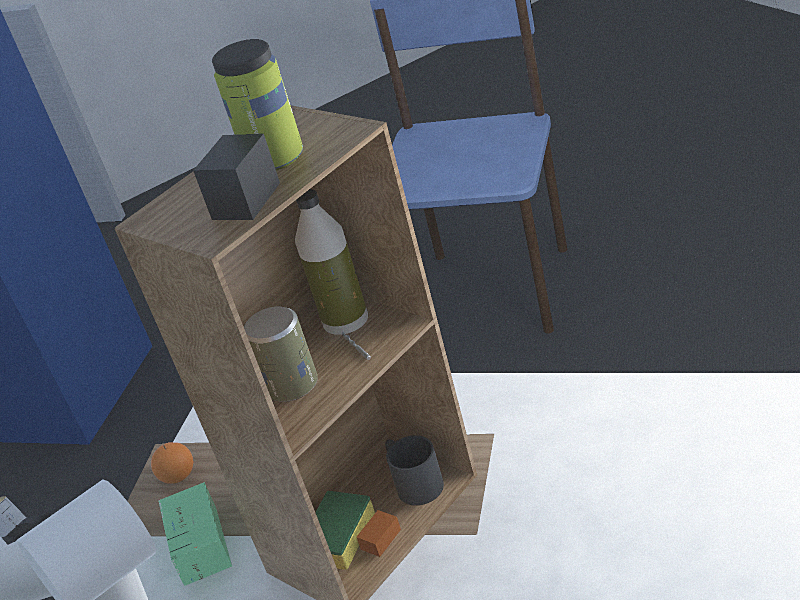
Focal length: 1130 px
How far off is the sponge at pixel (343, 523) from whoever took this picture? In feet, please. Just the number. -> 5.5
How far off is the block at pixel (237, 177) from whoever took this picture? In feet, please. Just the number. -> 4.1
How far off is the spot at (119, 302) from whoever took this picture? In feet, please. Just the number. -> 10.8
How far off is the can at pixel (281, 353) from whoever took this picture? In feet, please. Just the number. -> 4.8
